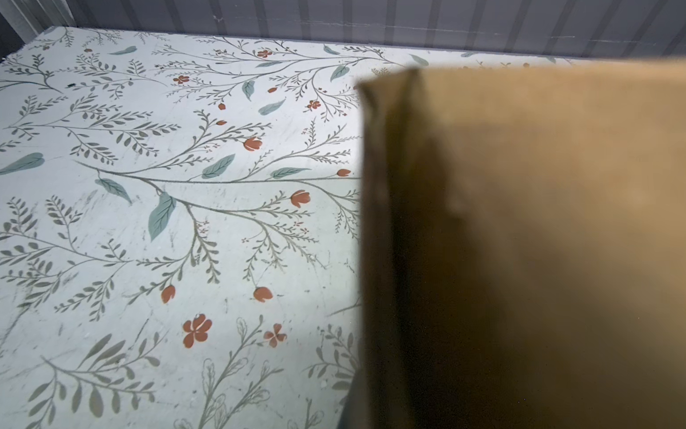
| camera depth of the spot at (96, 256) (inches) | 8.3 |
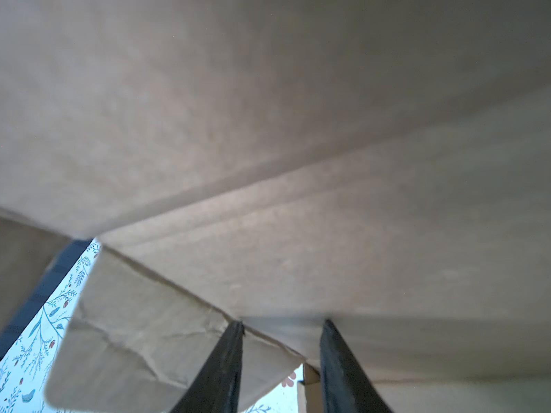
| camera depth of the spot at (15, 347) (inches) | 15.9 |
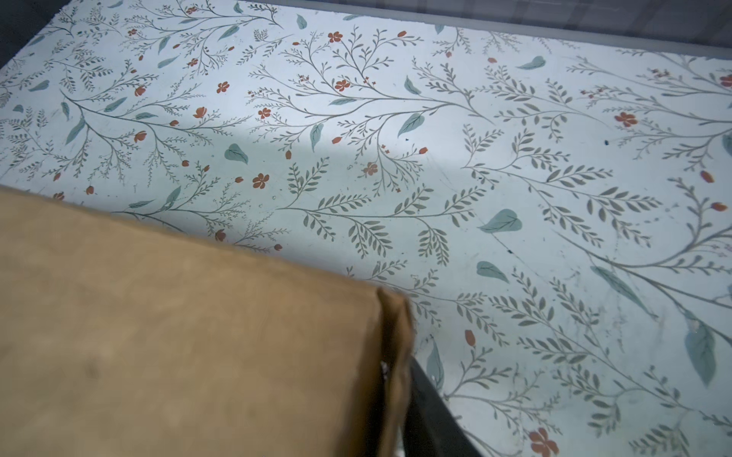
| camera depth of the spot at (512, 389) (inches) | 6.5 |
